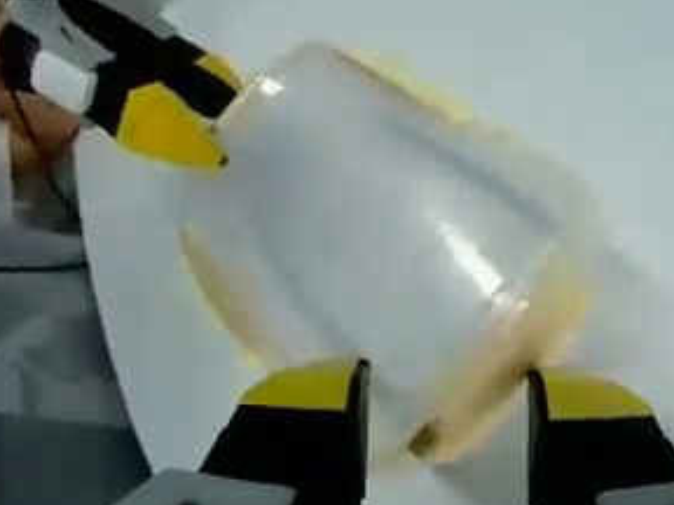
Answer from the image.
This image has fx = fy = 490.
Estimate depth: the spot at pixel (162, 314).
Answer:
13.2 inches
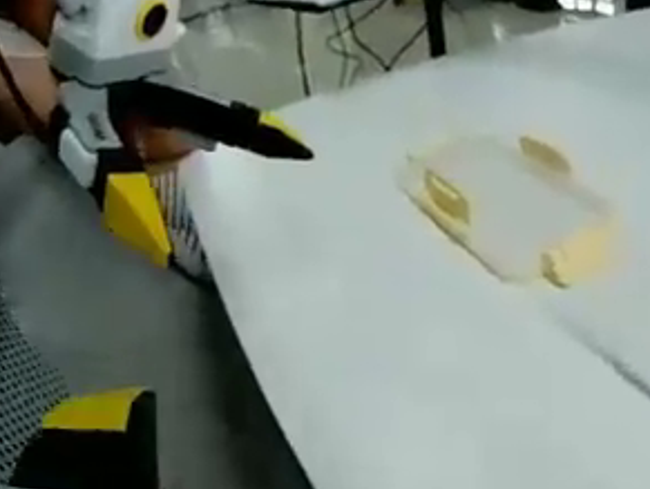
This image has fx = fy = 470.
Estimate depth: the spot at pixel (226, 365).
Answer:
11.9 inches
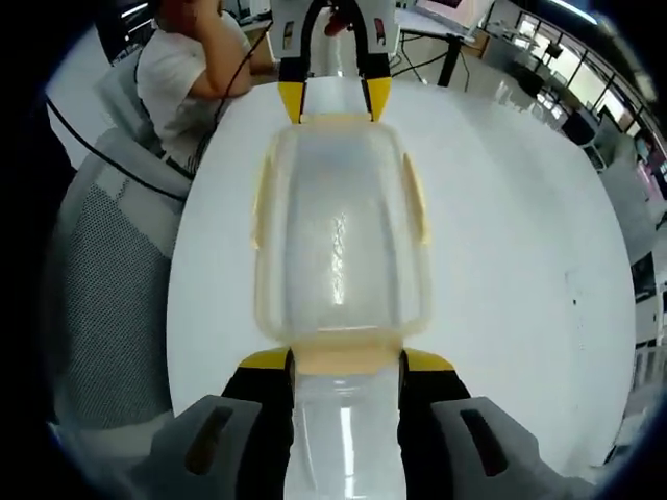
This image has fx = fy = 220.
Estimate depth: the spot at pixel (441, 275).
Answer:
8.6 inches
